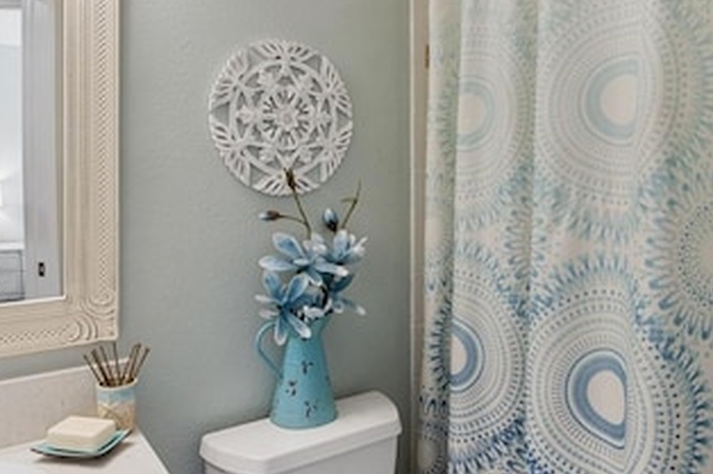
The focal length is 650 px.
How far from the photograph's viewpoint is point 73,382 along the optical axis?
1337mm

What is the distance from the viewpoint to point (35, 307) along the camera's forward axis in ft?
4.23

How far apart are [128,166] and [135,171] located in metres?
0.02

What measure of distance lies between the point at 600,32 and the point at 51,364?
1278 millimetres

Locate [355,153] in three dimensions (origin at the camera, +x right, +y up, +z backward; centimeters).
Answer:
(0, 23, -169)

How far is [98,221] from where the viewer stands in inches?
52.6

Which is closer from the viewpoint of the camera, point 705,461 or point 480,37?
point 705,461

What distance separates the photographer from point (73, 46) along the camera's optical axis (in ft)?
4.18

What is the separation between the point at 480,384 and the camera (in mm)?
1581

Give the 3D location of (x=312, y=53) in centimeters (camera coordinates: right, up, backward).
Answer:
(-11, 46, -158)

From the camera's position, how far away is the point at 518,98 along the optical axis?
4.83 ft

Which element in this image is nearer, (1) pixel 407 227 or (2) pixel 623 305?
(2) pixel 623 305

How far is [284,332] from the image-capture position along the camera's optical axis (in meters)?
1.48

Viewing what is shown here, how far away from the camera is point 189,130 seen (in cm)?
144

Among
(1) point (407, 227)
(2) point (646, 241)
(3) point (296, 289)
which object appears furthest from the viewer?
(1) point (407, 227)

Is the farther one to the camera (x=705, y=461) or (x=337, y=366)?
(x=337, y=366)

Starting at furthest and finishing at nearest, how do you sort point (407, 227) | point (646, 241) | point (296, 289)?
point (407, 227) > point (296, 289) > point (646, 241)

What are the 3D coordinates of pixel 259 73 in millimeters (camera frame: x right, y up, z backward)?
(-225, 390, -1504)

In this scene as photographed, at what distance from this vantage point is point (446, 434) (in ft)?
5.89

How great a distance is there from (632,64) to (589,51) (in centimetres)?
10

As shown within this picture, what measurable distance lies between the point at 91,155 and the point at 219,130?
28 cm

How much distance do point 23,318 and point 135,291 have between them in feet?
0.70

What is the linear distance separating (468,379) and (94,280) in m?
0.88
